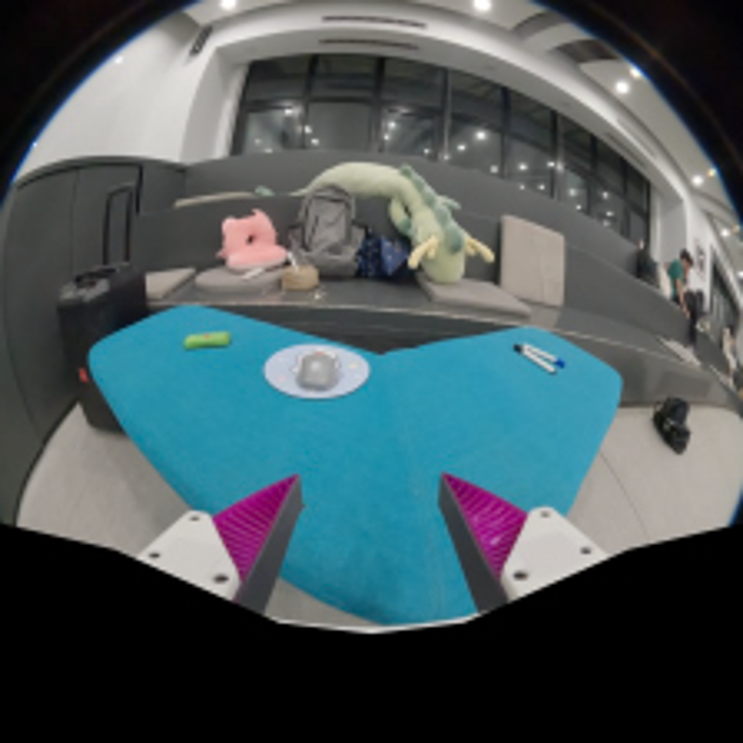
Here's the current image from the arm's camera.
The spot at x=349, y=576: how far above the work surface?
around 0.0 centimetres
